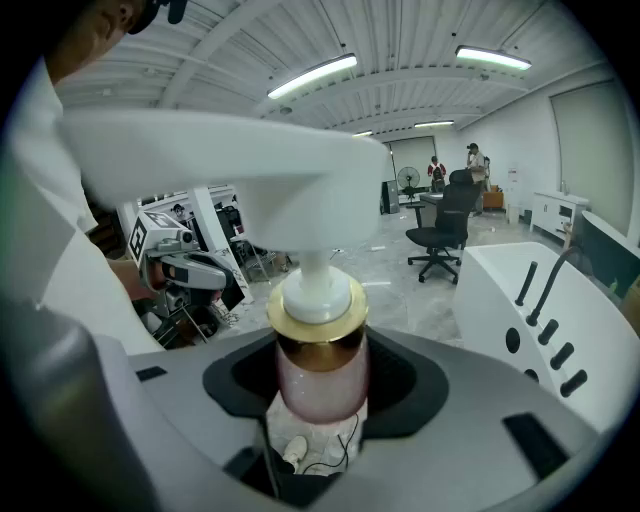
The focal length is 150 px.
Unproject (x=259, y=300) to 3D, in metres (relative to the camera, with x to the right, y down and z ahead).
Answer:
(-0.841, 0.592, 1.899)

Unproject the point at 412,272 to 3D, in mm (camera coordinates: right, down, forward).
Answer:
(1065, 190, 1628)

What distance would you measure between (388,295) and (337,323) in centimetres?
156.4

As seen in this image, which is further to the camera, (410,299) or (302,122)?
(302,122)

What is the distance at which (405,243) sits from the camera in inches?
92.54

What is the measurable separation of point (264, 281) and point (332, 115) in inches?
154.50

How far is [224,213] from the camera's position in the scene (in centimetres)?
224.0

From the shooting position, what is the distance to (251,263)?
261.4cm

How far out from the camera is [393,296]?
1.390 metres

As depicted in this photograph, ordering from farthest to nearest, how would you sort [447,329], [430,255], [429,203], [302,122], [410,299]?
[302,122] > [429,203] > [430,255] > [410,299] > [447,329]

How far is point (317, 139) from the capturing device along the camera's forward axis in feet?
0.128

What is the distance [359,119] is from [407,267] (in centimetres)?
405.0

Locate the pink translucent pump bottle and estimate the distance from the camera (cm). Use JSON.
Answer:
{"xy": [320, 371], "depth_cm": 6.2}

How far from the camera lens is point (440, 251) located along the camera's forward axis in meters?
1.568

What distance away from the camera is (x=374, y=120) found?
3107mm

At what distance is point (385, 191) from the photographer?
4.302 m

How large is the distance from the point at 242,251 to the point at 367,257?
7.116 ft

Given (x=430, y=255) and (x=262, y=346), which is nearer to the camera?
(x=262, y=346)
